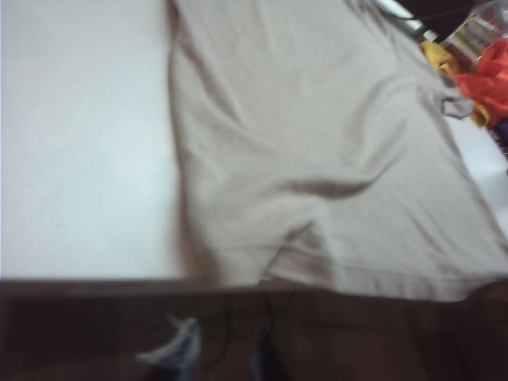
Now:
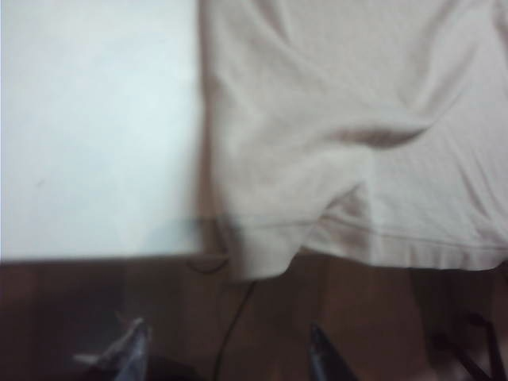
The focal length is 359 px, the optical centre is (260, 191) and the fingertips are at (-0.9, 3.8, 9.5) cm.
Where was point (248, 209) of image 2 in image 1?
[218, 236]
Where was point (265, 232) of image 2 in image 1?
[234, 252]
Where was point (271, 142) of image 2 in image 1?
[234, 191]
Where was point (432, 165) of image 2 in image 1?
[382, 211]
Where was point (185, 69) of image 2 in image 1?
[163, 147]
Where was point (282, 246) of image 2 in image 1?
[250, 263]
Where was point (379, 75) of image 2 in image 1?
[322, 145]
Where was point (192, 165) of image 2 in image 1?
[173, 212]
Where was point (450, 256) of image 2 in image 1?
[414, 288]
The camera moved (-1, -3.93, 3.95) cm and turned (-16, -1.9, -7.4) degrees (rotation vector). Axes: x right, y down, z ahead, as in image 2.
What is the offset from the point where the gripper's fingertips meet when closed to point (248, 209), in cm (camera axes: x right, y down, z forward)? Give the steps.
In image 1: (218, 236)
Lens distortion: small
Corrected for the turn = (218, 236) rotated by (16, 1.9, 7.4) degrees = (231, 130)
Disparity in y = 130 − 209 = -79 px
Pixels from centre = 130 − 191 = -61 px
Depth = (focal length × move down − pixels from centre × move ahead) ÷ disparity = (359 × (-3.93) − (-61) × 3.95) ÷ (-79) = (-1410.87 − (-240.95)) ÷ (-79) = -1169.92 ÷ (-79) = 14.8 cm
Right of the camera = (x − centre x) × depth ÷ focal length = (248 − 260) × 14.8 ÷ 359 = -0.5 cm
Down from the camera = (y − centre y) × depth ÷ focal length = (209 − 191) × 14.8 ÷ 359 = 0.7 cm
From the fingertips = (right, down, depth) − fingertips = (-0.5, 0.7, 14.8) − (-0.9, 3.8, 9.5) = (0.4, -3.1, 5.3) cm
Between the fingers? no
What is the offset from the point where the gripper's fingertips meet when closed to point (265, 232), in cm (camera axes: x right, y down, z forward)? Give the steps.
In image 1: (234, 252)
Lens distortion: small
Corrected for the turn = (234, 252) rotated by (16, 1.9, 7.4) degrees = (245, 148)
Disparity in y = 148 − 232 = -84 px
Pixels from centre = 148 − 191 = -43 px
Depth = (focal length × move down − pixels from centre × move ahead) ÷ disparity = (359 × (-3.93) − (-43) × 3.95) ÷ (-84) = (-1410.87 − (-169.85)) ÷ (-84) = -1241.02 ÷ (-84) = 14.8 cm
Right of the camera = (x − centre x) × depth ÷ focal length = (265 − 260) × 14.8 ÷ 359 = 0.2 cm
Down from the camera = (y − centre y) × depth ÷ focal length = (232 − 191) × 14.8 ÷ 359 = 1.7 cm
From the fingertips = (right, down, depth) − fingertips = (0.2, 1.7, 14.8) − (-0.9, 3.8, 9.5) = (1.1, -2.1, 5.3) cm
Between the fingers? no
